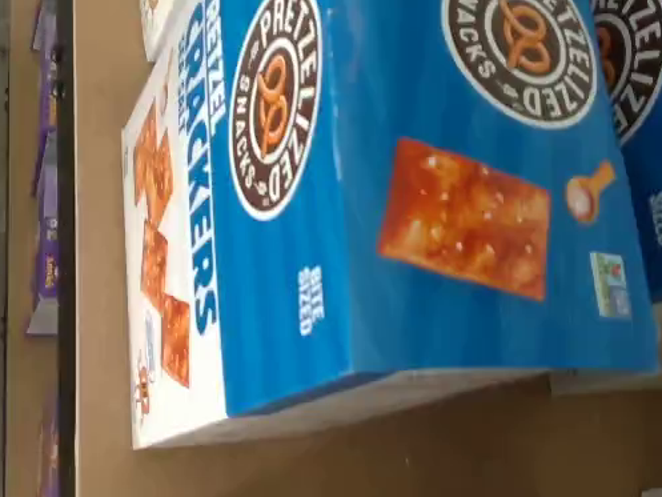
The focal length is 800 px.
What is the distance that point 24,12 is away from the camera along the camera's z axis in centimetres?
107.6

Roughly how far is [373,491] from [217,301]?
0.176 m

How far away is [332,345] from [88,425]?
0.205 m

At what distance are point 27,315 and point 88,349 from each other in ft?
2.153

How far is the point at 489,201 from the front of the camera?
0.512ft

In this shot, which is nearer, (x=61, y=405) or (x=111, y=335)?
(x=111, y=335)

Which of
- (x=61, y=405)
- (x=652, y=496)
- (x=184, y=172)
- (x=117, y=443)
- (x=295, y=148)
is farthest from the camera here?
(x=652, y=496)

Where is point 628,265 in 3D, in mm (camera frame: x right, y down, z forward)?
(61, 4, 169)

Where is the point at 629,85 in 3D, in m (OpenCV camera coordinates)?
(0.083, -0.045, 0.226)

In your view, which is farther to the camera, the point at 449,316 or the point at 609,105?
the point at 609,105

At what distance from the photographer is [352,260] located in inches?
5.78

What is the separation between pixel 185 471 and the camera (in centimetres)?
33.1

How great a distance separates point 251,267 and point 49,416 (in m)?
0.702

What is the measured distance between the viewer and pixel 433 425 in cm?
38.1

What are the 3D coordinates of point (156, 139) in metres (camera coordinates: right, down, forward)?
(-0.064, -0.040, 0.293)

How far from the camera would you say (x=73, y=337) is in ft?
1.152

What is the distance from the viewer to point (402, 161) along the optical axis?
6.05 inches

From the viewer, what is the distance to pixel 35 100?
3.397ft

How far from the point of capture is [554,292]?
0.156 metres

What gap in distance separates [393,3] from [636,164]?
9.5 centimetres

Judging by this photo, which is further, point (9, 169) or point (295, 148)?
point (9, 169)

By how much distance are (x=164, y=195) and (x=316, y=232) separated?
0.129 meters

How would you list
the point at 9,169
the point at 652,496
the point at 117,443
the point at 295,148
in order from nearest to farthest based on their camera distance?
the point at 295,148, the point at 117,443, the point at 652,496, the point at 9,169
